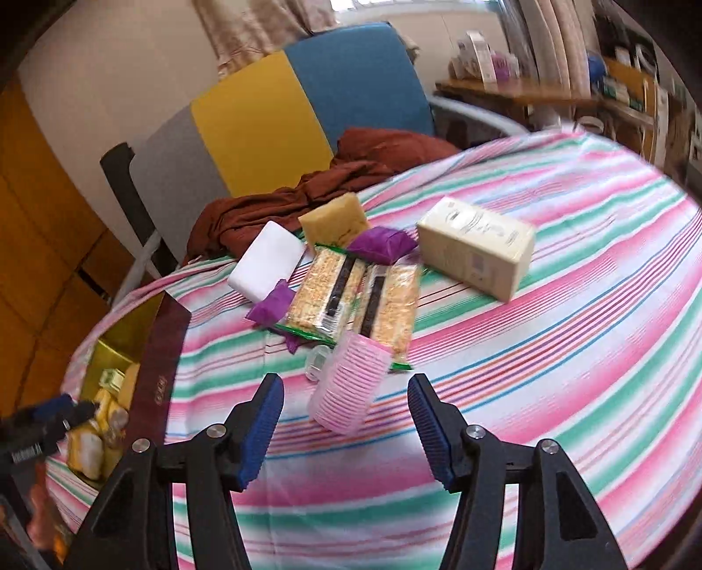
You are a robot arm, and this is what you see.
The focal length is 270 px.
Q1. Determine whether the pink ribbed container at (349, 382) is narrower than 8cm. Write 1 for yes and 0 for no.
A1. 1

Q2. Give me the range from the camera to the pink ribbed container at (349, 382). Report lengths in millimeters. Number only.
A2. 160

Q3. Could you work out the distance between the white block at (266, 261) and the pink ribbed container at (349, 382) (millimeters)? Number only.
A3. 173

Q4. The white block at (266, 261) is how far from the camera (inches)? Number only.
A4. 10.9

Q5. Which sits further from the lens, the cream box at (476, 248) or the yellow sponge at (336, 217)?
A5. yellow sponge

